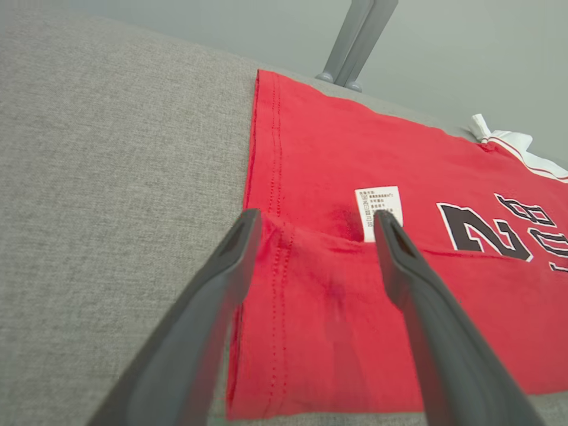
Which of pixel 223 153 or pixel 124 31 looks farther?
pixel 124 31

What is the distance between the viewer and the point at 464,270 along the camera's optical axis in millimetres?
181

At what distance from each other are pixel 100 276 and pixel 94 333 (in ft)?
0.075

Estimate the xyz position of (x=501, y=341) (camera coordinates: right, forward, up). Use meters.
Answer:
(0.125, 0.156, -0.074)

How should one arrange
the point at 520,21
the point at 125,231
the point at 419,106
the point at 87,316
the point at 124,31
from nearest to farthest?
the point at 87,316 < the point at 125,231 < the point at 124,31 < the point at 520,21 < the point at 419,106

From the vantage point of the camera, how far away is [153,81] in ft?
0.671

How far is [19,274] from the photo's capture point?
0.117 m

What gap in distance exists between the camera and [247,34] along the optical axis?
20.17 inches

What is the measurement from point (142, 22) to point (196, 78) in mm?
389

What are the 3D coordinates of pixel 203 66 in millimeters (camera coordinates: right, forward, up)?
(-65, 237, 120)

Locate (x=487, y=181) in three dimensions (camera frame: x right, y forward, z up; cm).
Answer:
(19.2, 25.5, 2.9)

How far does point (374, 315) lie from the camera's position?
0.143 meters

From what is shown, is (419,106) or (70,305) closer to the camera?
(70,305)

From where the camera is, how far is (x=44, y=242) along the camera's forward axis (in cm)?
12.6

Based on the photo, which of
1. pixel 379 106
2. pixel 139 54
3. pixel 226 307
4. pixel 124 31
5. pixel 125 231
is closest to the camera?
pixel 226 307

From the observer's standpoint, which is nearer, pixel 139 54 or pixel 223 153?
pixel 223 153

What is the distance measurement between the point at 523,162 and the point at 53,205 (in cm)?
42.2

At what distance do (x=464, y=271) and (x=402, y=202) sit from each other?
0.061m

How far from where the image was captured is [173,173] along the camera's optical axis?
0.163 meters

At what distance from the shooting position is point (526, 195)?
0.264 m

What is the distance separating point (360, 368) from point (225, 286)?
0.088m

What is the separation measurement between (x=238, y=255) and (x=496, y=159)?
1.038 ft

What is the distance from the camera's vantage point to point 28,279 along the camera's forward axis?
117mm
